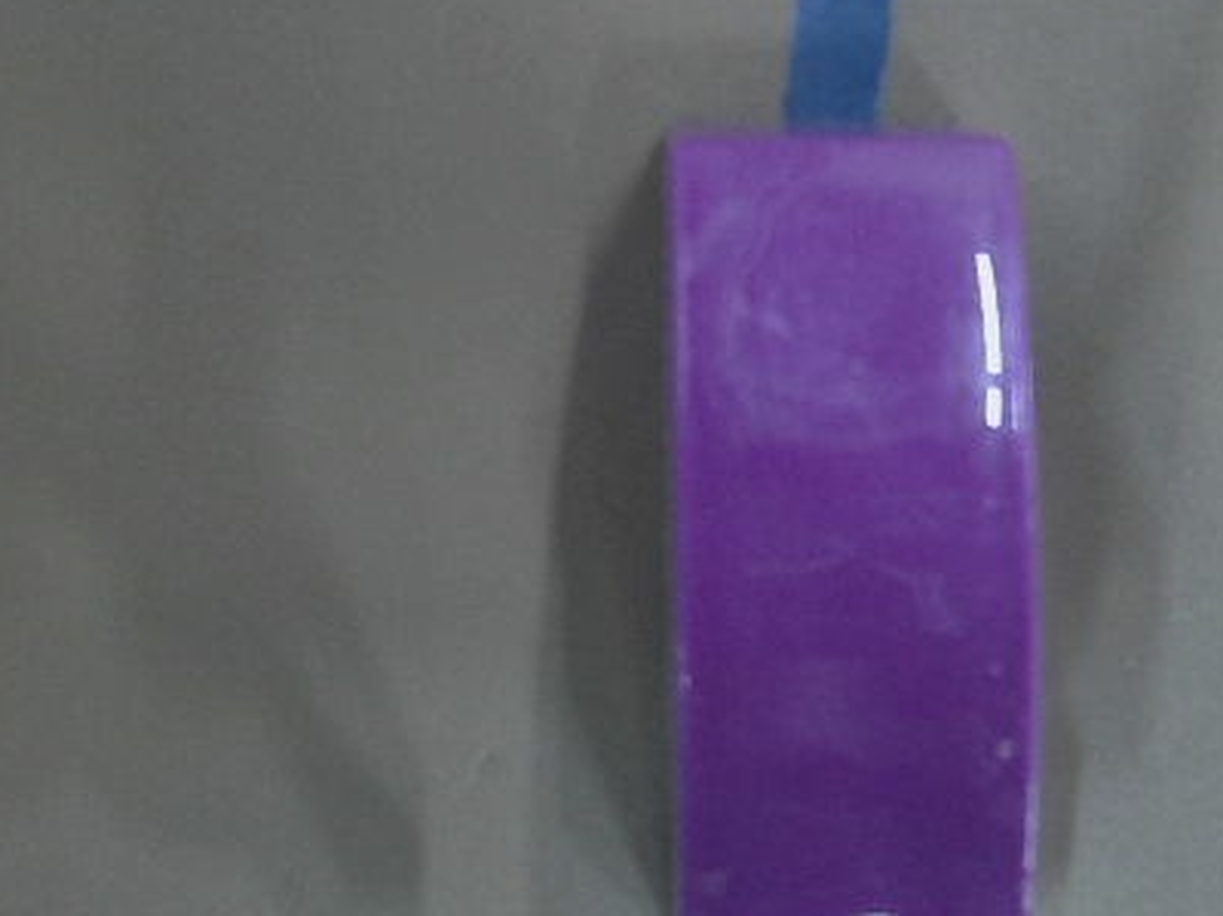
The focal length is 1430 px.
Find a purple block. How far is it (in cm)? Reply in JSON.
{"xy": [856, 408], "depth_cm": 12.1}
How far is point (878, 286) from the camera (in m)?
0.12
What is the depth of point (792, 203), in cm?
12.3
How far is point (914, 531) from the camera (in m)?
0.12
